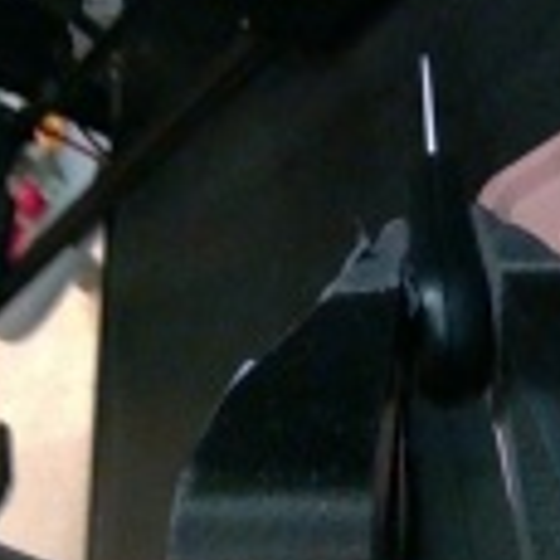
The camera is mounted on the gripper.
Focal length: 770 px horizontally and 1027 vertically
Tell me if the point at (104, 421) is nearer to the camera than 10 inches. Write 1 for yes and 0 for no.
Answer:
0
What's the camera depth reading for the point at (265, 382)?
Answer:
Around 3.7 inches
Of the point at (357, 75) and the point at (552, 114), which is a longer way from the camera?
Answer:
The point at (357, 75)
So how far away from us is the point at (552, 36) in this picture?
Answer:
Around 16.2 inches
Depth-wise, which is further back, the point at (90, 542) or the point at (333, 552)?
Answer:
The point at (90, 542)
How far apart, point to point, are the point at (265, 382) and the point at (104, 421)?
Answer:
Around 22.2 inches
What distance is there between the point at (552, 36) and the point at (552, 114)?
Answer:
Around 1.6 inches
